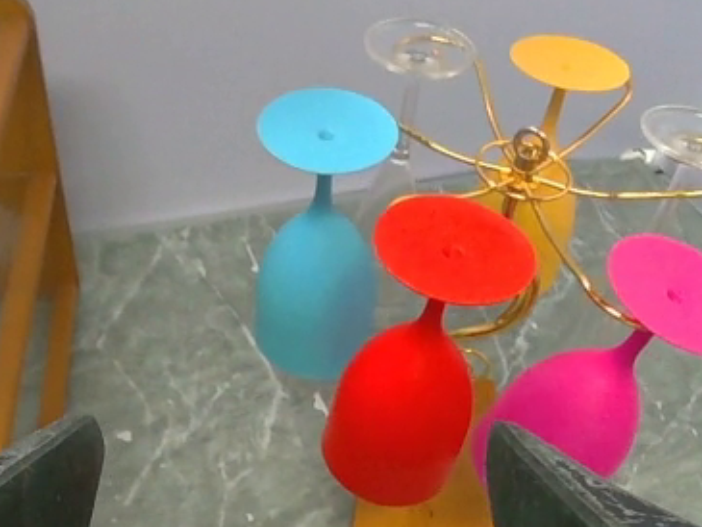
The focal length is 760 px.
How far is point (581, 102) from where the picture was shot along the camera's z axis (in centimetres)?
102.8

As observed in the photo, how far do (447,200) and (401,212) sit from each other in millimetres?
27

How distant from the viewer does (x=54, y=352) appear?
0.676 meters

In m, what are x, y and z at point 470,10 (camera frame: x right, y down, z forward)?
(0.130, -0.276, 0.864)

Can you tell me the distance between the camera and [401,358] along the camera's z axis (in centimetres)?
38.6

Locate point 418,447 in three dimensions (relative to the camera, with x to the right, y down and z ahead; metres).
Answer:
(0.036, 0.099, 0.400)

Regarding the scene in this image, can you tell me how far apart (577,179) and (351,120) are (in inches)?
27.62

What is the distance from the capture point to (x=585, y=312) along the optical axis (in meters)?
0.840

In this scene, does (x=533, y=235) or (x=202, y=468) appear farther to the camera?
(x=202, y=468)

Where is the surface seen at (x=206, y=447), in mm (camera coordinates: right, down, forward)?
(-126, 161, 643)

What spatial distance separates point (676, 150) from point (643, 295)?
4.67 inches

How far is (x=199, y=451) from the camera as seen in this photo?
2.099 ft

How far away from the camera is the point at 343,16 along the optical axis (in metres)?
0.809

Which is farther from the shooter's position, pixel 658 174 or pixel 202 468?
pixel 658 174

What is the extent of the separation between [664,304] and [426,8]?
569 millimetres

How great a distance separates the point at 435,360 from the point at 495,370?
38.9 centimetres

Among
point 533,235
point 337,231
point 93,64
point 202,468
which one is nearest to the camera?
point 337,231

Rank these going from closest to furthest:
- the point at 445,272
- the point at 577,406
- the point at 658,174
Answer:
the point at 445,272 → the point at 577,406 → the point at 658,174

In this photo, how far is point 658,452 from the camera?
703mm

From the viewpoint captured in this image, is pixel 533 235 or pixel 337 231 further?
pixel 533 235

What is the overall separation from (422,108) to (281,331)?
0.531 m

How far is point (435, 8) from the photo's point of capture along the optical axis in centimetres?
84.4

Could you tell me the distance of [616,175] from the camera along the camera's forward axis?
106.5cm
